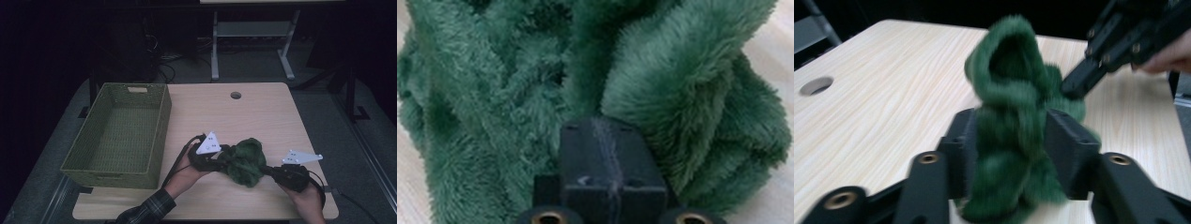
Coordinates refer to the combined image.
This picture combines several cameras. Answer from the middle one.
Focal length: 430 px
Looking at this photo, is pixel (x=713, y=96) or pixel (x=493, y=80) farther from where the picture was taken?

pixel (x=493, y=80)

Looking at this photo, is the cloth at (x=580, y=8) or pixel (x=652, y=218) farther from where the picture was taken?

the cloth at (x=580, y=8)

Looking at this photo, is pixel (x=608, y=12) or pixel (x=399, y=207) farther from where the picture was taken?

pixel (x=399, y=207)

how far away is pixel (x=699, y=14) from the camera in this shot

4.0 in

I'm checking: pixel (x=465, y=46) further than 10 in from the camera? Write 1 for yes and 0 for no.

0

